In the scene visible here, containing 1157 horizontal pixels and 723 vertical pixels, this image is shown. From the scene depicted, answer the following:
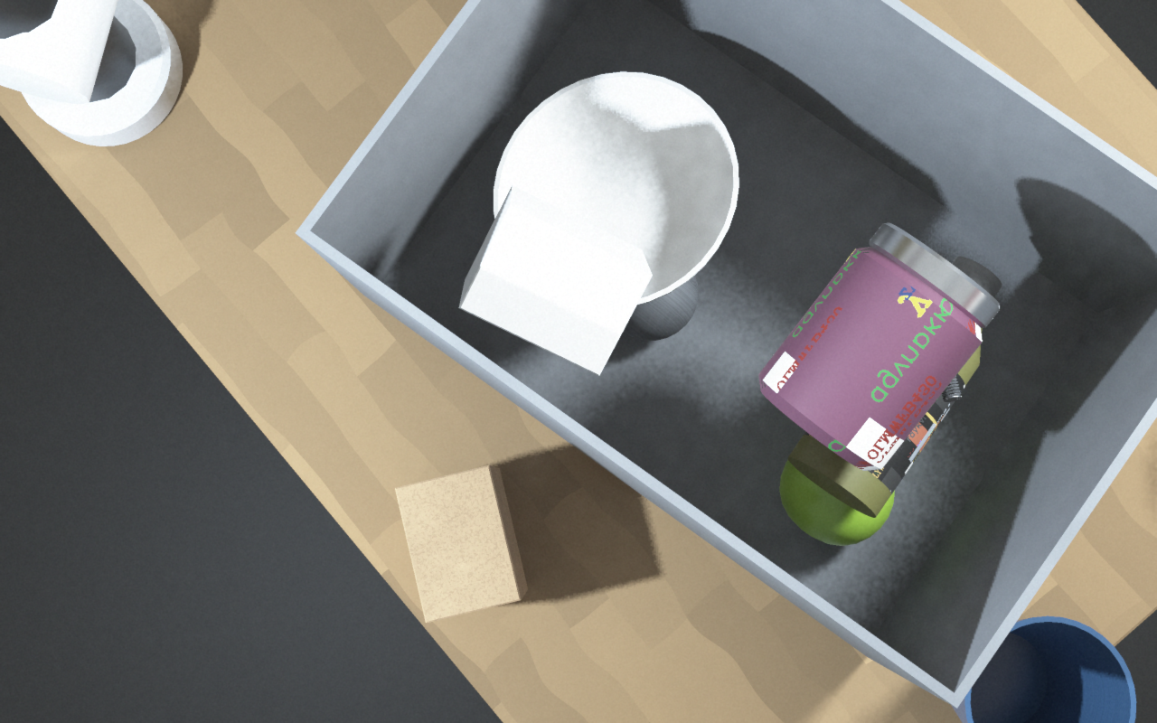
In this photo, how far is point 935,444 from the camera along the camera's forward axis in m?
0.92

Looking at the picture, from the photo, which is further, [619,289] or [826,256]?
[826,256]

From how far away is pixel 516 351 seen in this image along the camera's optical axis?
0.92 m

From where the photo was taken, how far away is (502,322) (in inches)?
29.49

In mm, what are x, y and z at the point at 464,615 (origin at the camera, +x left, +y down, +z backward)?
(70, 155, -910)

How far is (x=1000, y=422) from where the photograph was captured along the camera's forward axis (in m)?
0.92

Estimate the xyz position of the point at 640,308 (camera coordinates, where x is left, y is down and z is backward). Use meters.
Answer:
(-0.036, -0.031, -0.870)

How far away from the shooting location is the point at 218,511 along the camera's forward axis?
1.69 metres

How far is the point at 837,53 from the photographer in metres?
0.81

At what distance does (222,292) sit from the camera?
0.93 metres

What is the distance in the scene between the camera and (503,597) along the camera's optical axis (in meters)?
0.81

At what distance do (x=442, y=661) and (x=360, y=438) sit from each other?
2.630 ft

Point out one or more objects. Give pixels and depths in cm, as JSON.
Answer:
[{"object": "cup", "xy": [1052, 678], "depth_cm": 89.3}, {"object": "bowl", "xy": [631, 168], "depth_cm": 88.6}]

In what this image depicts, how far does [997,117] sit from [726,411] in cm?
25.6

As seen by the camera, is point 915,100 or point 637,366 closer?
point 915,100

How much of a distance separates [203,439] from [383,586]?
0.26 m

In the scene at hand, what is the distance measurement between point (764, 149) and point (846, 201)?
0.06m
